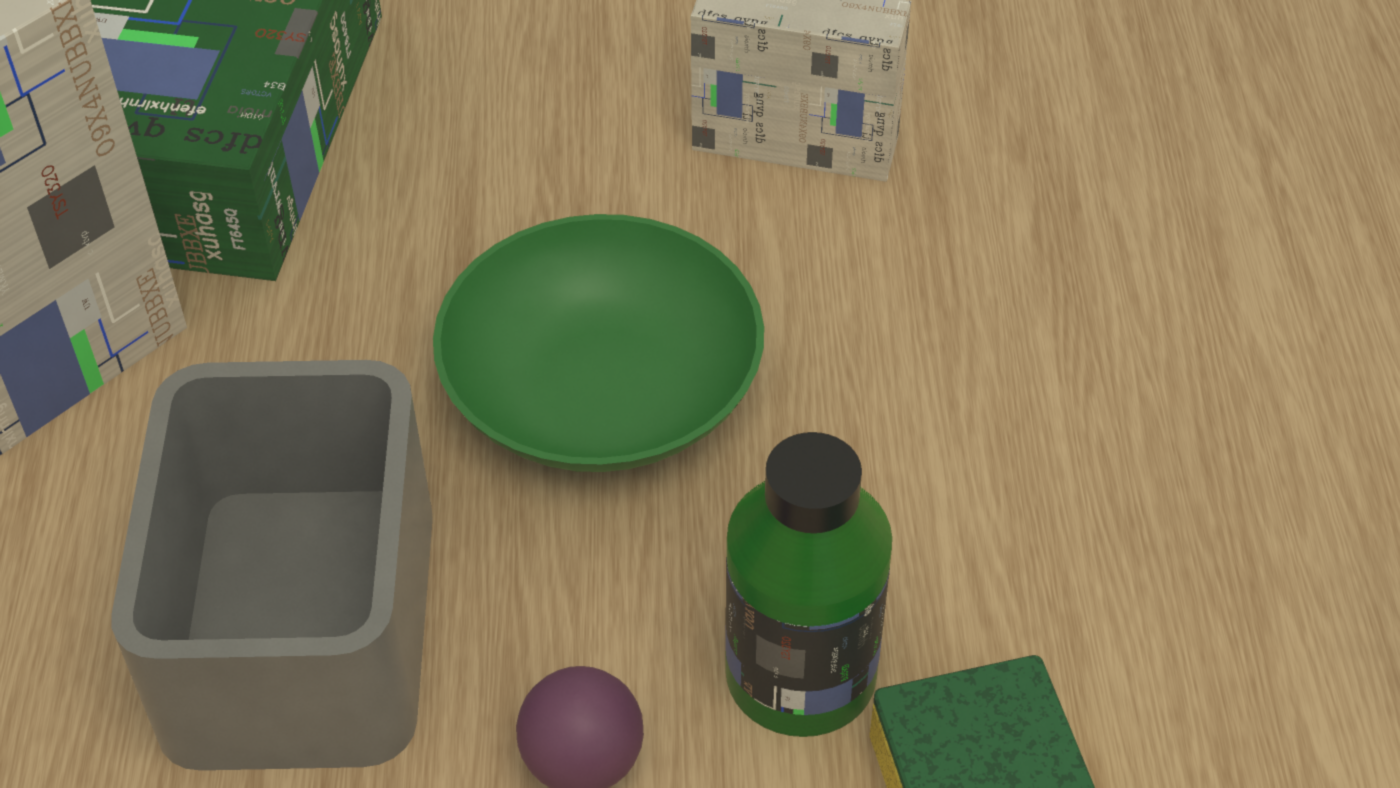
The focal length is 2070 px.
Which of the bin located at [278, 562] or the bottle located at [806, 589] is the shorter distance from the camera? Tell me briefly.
The bottle, I think.
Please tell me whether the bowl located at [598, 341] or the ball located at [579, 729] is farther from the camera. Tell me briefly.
The bowl, I'd say.
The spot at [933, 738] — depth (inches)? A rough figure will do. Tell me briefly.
27 in or so.
